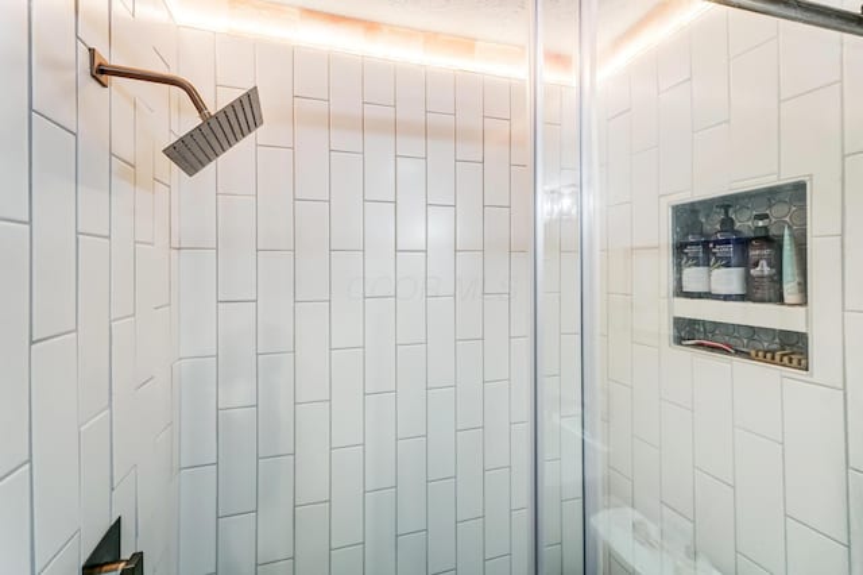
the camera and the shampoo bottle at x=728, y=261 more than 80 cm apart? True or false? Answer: true
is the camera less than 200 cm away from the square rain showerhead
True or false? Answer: true
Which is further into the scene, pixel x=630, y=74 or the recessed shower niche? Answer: pixel x=630, y=74
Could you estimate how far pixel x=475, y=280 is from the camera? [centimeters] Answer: 157
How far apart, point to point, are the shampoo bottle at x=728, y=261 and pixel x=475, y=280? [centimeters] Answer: 71
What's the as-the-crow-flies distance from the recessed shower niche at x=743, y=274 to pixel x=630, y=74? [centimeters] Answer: 66
